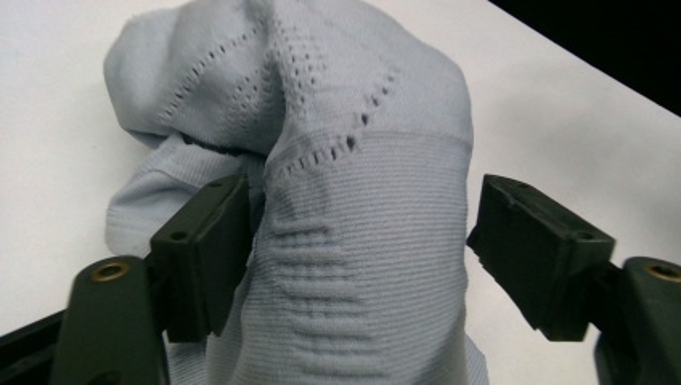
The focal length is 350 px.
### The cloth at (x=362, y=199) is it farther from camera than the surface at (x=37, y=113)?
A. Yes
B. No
B.

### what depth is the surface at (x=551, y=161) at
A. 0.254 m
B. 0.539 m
A.

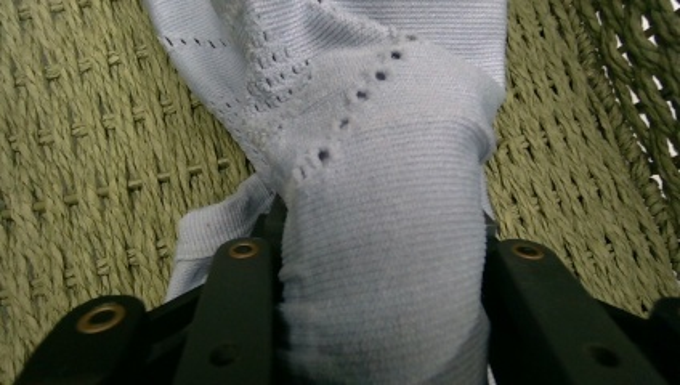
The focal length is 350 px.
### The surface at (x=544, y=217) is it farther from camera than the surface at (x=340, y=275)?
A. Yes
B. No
A.

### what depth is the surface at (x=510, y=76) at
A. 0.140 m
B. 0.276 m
A.

